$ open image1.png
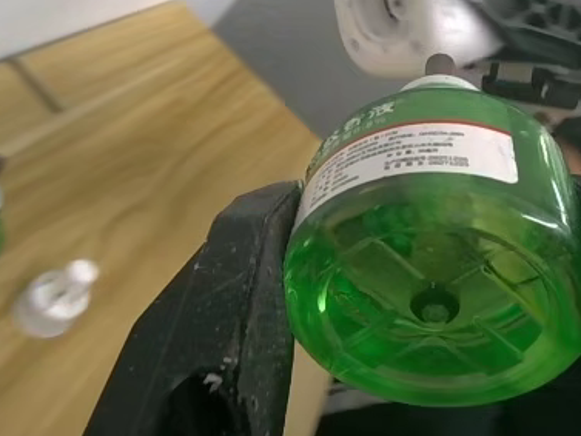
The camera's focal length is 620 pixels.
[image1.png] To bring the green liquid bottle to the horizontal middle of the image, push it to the left.
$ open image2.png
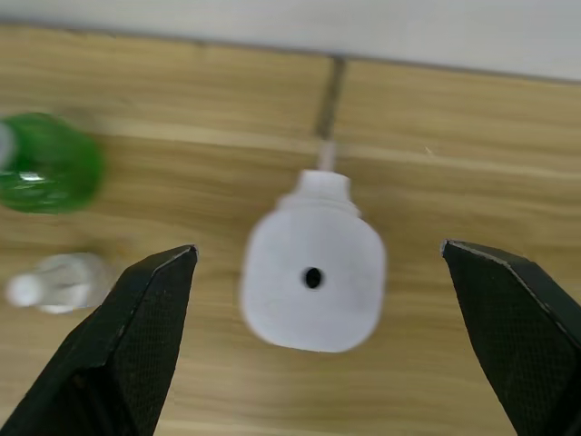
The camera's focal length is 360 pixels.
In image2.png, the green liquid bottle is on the left.
